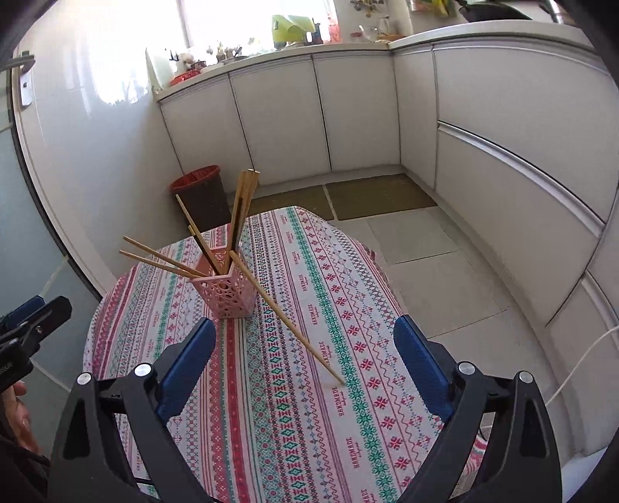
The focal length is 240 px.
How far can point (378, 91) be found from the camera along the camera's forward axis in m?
0.944

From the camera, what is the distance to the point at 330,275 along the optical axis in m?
0.420

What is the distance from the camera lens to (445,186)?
817mm

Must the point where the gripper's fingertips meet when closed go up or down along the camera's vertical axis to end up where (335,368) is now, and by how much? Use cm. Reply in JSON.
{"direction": "down", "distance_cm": 11.2}

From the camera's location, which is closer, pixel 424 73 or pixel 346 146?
pixel 424 73

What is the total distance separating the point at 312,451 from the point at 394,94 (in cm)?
135.6

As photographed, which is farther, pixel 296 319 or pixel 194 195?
pixel 194 195

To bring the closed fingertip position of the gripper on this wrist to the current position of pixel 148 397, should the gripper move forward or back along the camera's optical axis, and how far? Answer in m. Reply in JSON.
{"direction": "back", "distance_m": 0.075}

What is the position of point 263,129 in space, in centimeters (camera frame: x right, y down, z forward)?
(-20.6, -62.8, 105.5)

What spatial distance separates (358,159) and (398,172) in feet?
0.852

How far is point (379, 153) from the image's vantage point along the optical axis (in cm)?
117.4

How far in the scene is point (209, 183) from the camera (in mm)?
968

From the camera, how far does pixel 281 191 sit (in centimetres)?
130.9

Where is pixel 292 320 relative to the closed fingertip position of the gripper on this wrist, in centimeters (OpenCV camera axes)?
(-2.1, 6.4, 23.2)

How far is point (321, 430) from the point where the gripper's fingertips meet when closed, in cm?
19.6

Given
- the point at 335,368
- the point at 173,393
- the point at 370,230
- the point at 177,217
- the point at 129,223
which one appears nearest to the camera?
the point at 173,393

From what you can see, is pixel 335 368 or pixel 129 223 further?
pixel 129 223

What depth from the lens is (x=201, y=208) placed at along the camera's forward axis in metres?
1.012

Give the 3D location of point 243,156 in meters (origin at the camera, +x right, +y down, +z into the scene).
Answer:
(-0.323, -0.514, 1.141)

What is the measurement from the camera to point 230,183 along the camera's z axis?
48.54 inches

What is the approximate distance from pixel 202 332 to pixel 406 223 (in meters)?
0.959

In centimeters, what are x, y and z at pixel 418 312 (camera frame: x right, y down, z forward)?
(32.1, 16.1, 60.6)

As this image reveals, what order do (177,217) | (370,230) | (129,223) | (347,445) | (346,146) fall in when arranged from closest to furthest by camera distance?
(347,445)
(129,223)
(370,230)
(177,217)
(346,146)

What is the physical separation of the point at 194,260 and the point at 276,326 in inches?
11.53

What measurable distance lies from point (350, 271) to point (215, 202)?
84.6cm

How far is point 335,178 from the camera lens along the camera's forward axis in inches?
50.14

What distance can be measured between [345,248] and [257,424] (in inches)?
13.87
